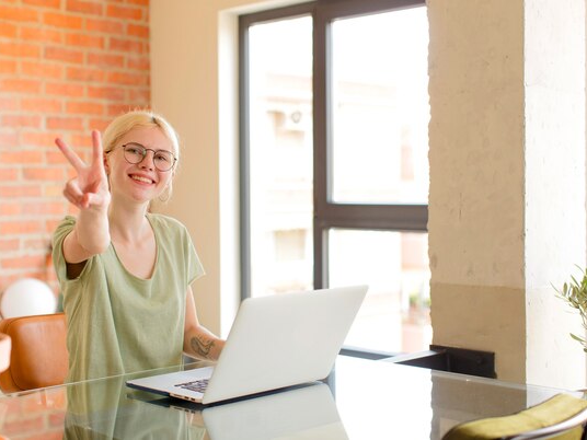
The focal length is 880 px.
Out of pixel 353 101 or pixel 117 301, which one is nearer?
pixel 117 301

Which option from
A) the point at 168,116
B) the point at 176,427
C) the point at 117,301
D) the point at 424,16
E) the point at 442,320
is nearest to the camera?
the point at 176,427

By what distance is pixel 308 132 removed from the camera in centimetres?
417

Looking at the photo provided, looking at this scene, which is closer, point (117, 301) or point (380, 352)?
point (117, 301)

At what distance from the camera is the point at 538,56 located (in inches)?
97.5

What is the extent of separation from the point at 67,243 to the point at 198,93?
230 cm

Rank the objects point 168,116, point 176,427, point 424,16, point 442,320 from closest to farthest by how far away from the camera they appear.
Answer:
1. point 176,427
2. point 442,320
3. point 424,16
4. point 168,116

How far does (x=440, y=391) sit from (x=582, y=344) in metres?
0.93

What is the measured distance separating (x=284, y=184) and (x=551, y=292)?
6.71 ft

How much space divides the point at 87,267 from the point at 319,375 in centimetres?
67

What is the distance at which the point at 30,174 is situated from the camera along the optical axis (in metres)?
4.04

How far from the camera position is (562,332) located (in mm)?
2566

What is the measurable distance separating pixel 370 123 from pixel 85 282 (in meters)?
2.22

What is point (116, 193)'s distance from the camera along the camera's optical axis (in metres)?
2.31

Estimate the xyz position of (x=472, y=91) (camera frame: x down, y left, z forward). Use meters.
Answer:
(-0.37, -0.52, 2.55)

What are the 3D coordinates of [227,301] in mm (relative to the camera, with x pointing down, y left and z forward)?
(391, 317, 4229)

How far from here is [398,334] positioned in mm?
4890

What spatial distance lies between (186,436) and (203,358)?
0.95m

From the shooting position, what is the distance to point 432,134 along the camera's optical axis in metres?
2.66

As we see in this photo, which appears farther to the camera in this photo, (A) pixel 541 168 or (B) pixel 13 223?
(B) pixel 13 223

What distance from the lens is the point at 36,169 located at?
4.06m

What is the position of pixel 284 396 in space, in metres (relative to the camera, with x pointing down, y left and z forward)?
(0.35, 0.02, 1.77)

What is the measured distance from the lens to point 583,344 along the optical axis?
255 centimetres
